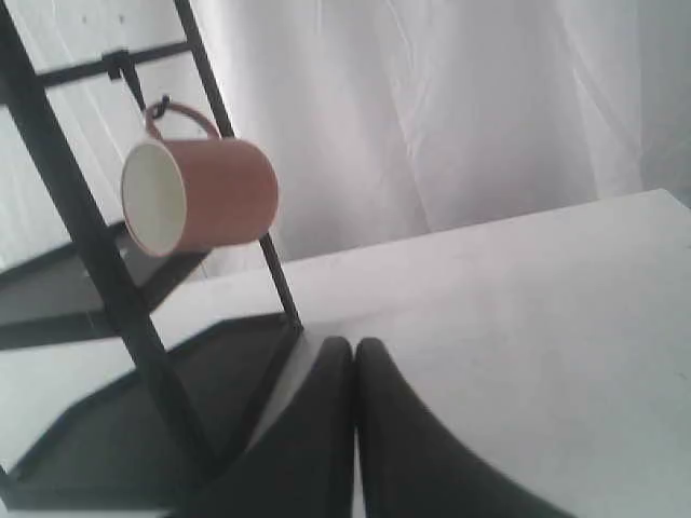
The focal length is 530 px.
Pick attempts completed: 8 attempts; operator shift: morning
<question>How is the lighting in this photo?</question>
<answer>Bright and fairly even</answer>
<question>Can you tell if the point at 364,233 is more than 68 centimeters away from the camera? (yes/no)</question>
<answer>Yes</answer>
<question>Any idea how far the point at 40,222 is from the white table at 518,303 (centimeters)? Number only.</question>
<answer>78.9</answer>
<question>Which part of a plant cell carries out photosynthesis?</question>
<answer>The chloroplast</answer>
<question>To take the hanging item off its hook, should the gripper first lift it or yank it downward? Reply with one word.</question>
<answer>Lift</answer>
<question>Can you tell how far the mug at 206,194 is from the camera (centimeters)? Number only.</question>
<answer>37.7</answer>
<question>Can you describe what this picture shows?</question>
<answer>A pink mug hangs by its handle from a black rack standing on a white surface, with a pale sheet behind it and dark gripper fingers at the bottom.</answer>
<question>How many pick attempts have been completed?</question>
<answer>8 pick attempts have been completed.</answer>
